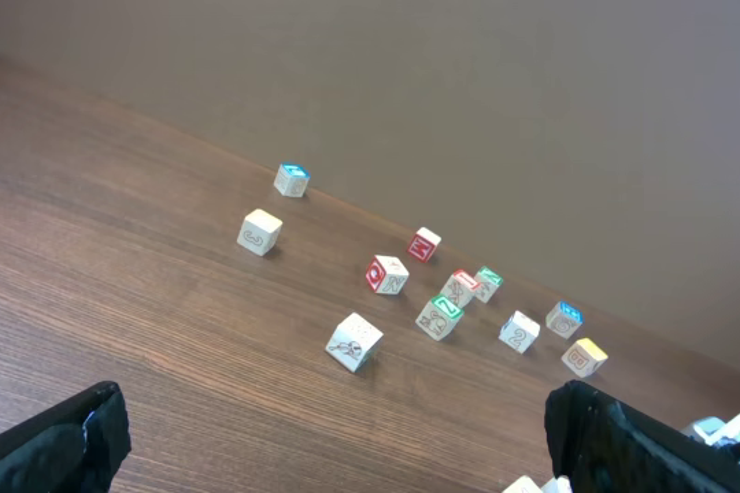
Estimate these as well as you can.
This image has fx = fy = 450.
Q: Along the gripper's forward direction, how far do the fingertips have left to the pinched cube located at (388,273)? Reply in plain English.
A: 323 mm.
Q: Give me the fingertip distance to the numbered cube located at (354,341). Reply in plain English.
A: About 252 mm.
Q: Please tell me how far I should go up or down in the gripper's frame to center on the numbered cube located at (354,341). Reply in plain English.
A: Move the gripper 145 mm down.
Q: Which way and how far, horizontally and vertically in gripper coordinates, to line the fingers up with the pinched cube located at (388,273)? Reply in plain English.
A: It's 43 mm to the right and 149 mm down.
